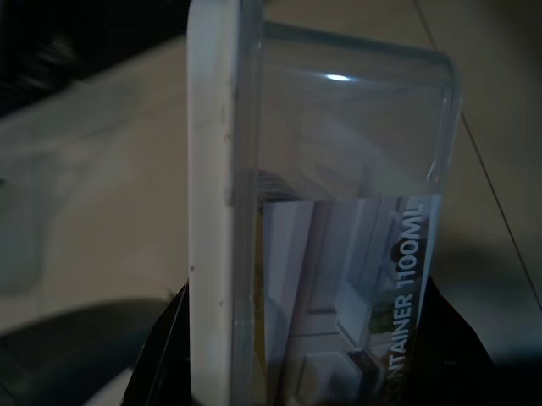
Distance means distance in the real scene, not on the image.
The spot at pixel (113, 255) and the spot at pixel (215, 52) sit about 883 millimetres from each other.
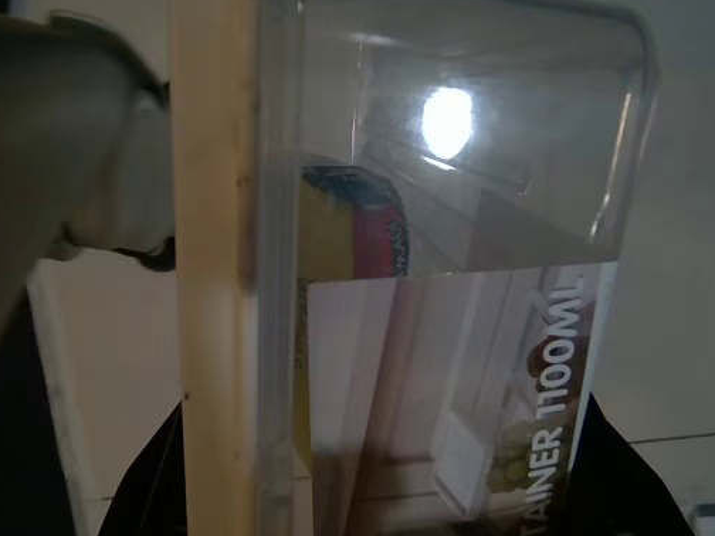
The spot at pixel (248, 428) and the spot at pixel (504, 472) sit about 33 millimetres from each other.
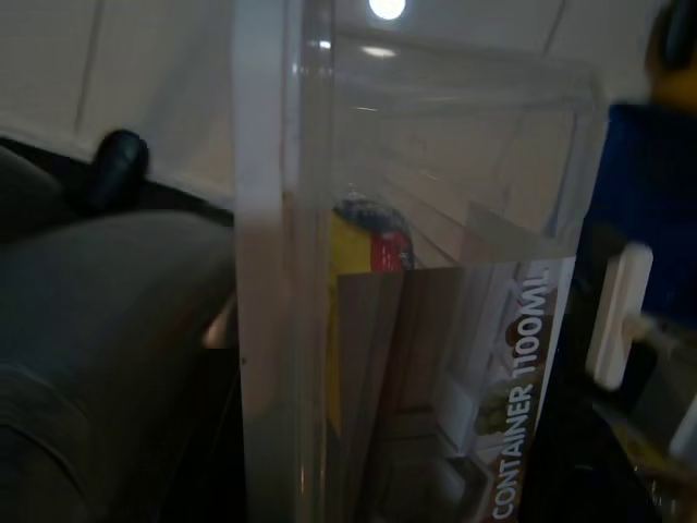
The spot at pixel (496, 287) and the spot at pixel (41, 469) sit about 120 millimetres from each other.
